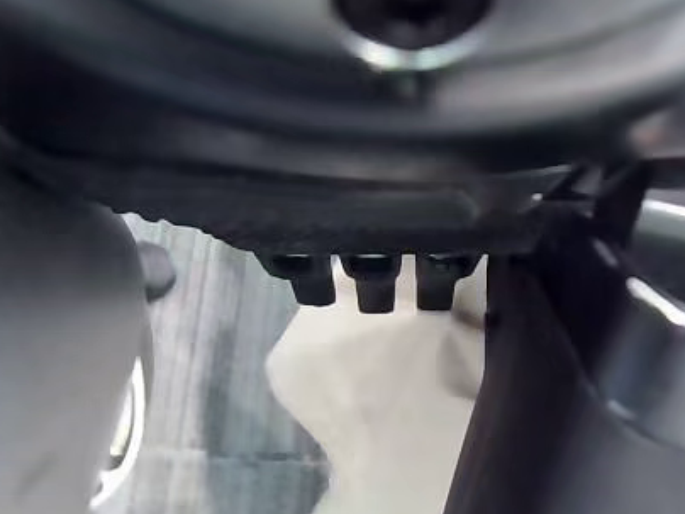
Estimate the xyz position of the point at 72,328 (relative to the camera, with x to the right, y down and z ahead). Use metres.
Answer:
(-0.062, 0.017, 0.123)

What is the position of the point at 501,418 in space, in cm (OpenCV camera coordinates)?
(2.0, 2.1, 6.1)

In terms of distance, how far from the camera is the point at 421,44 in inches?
1.88

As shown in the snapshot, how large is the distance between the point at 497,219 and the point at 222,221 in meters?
0.037

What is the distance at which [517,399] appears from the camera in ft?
0.191

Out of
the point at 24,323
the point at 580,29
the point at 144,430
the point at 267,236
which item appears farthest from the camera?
the point at 144,430

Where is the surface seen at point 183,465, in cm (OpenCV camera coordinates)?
(-16.4, 21.6, 51.6)

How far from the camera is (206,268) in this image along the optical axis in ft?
1.826

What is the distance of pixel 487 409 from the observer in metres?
0.068

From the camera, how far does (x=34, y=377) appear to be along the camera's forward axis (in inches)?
4.56

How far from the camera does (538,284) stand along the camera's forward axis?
0.207 feet

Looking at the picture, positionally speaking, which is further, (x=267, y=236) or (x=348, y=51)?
(x=267, y=236)

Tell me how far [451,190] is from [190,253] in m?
0.524

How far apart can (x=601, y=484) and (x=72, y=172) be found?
0.069 metres

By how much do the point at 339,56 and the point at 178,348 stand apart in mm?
527

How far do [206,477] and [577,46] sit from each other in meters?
0.559

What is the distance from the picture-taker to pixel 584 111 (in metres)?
0.047

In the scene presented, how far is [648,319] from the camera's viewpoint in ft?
0.141

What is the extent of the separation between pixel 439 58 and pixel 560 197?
23mm

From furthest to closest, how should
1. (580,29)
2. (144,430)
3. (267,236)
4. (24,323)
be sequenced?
(144,430), (24,323), (267,236), (580,29)

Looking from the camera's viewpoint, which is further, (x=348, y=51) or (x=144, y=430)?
(x=144, y=430)

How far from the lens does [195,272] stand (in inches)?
21.78
